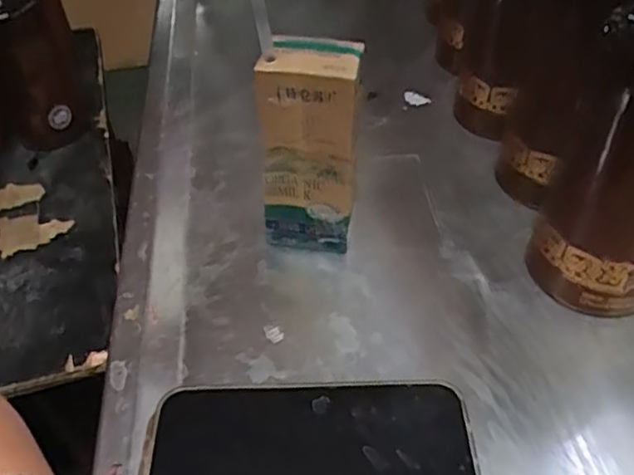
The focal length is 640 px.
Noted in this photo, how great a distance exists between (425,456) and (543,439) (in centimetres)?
6.8

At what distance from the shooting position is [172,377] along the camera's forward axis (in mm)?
347

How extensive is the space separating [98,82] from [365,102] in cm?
38.4

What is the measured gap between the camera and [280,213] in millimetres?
405

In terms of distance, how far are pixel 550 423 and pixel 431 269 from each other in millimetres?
118

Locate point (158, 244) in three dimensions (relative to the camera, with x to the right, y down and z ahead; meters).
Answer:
(-0.104, 0.005, 0.417)

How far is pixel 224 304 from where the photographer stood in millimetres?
387

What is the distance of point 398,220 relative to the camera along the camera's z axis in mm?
436

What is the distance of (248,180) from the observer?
464 millimetres

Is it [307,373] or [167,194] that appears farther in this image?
[167,194]

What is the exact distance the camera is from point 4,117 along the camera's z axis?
2.148 feet

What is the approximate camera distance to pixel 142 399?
1.102 feet

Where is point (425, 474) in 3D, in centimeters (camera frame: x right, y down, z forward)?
(5.1, 11.1, 29.9)

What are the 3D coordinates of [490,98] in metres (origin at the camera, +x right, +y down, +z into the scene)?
(0.131, -0.105, 0.479)

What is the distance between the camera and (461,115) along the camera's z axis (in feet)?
1.690

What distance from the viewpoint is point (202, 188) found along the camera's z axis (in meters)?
0.463

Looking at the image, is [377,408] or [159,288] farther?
[159,288]

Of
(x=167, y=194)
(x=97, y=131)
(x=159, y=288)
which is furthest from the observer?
(x=97, y=131)

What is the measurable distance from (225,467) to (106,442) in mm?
64

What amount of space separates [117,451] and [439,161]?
30.6cm

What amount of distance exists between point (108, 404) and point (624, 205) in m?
0.291

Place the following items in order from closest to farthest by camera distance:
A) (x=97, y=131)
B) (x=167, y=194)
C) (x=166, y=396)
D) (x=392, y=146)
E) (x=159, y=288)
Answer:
1. (x=166, y=396)
2. (x=159, y=288)
3. (x=167, y=194)
4. (x=392, y=146)
5. (x=97, y=131)

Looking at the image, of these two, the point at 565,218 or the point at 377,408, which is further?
the point at 565,218
